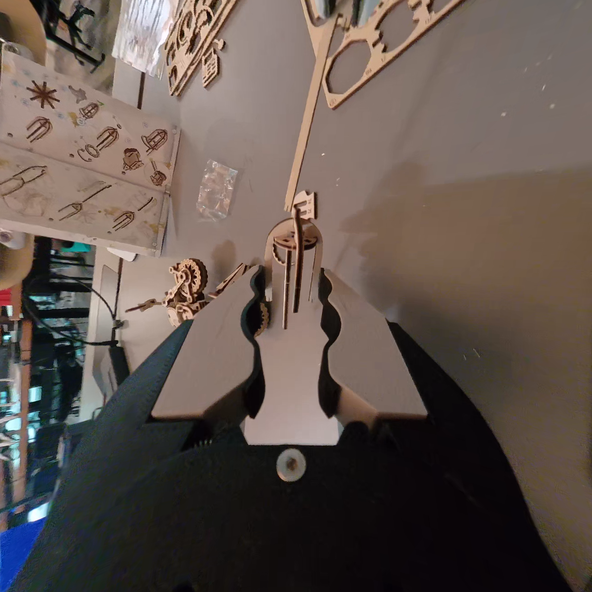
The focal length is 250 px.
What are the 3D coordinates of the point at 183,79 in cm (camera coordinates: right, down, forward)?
(-14.2, -27.2, 31.3)

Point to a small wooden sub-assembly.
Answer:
(293, 256)

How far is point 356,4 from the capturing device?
0.087 meters

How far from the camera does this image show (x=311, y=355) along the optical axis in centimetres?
18.8

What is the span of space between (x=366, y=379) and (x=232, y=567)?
0.049 meters

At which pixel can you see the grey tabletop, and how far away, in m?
[448, 160], 0.134 m

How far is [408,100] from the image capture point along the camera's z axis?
14.8 centimetres

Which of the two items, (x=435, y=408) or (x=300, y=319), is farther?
(x=300, y=319)

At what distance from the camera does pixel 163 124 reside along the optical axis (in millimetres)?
312

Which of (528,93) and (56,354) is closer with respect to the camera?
(528,93)

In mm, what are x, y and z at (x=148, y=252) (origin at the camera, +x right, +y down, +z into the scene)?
(-202, -59, 340)

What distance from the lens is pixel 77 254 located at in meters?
3.138

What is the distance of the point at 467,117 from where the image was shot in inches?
5.09

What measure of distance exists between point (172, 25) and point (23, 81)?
0.202m

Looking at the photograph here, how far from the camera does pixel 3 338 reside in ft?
6.087

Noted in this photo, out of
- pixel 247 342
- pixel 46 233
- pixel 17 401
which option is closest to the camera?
pixel 247 342

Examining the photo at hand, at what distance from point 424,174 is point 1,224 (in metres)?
0.398

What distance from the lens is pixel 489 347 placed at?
122 mm

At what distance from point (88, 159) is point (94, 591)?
15.45 inches
